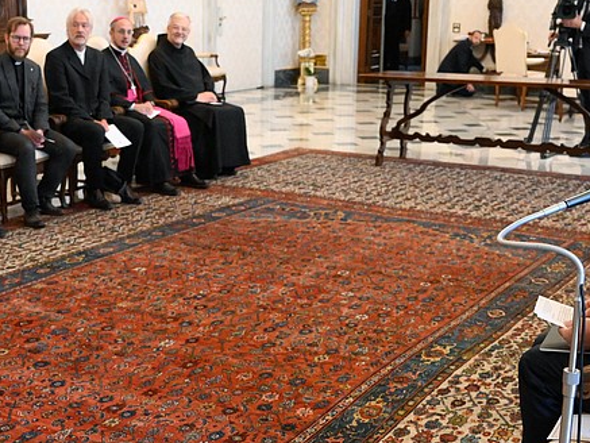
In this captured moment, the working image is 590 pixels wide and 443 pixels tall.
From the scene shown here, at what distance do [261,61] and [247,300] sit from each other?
36.2 feet

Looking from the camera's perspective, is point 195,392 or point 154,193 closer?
point 195,392

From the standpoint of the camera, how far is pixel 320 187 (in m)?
8.05

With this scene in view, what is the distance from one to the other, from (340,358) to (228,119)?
14.2ft

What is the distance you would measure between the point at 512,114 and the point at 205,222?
7.39m

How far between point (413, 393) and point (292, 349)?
2.11ft

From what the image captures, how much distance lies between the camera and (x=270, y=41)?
1570 cm

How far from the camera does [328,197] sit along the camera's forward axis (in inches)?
299

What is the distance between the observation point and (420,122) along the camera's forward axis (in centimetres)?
1192

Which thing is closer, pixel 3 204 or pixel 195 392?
pixel 195 392

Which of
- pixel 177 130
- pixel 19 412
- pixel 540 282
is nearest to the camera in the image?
pixel 19 412

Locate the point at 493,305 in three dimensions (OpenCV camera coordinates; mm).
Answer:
(980, 422, 5094)

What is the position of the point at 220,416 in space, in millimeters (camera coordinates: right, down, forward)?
(-279, 728, 3707)

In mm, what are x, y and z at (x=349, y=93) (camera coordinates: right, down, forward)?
(810, -1962, 15597)

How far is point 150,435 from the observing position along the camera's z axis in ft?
11.6

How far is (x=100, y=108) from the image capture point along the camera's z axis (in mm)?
7505

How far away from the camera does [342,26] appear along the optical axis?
16.4 metres

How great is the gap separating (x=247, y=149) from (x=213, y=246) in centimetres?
304

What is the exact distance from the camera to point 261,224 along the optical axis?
666 cm

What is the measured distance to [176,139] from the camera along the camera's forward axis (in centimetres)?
783

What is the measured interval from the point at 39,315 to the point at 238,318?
3.15 feet

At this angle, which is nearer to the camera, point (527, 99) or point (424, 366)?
point (424, 366)

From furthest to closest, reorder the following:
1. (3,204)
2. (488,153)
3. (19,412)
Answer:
1. (488,153)
2. (3,204)
3. (19,412)
